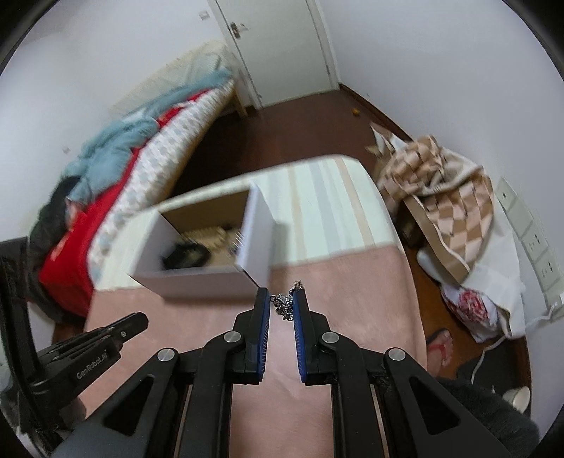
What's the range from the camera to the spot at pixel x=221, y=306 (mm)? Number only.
256
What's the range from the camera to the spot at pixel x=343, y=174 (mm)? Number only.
320
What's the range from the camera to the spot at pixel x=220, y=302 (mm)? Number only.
259
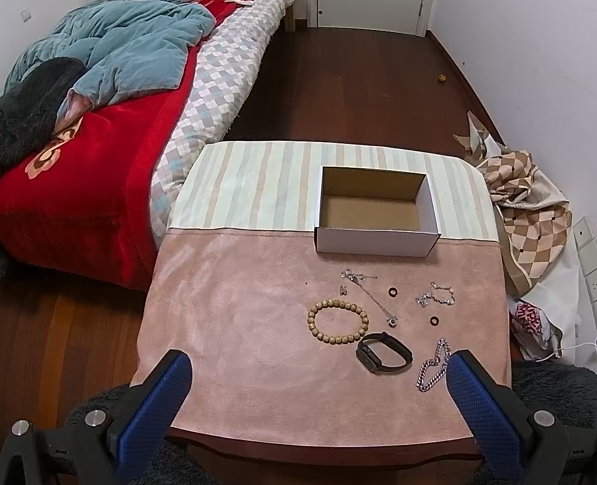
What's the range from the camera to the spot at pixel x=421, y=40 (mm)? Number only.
1930
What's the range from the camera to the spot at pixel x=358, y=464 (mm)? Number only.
331
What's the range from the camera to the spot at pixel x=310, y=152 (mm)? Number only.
598
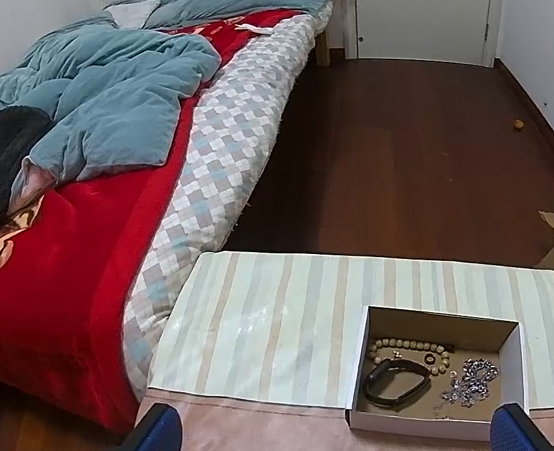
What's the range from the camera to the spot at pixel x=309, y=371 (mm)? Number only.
422
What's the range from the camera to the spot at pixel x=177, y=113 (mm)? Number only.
797
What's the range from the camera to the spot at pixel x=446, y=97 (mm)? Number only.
1760
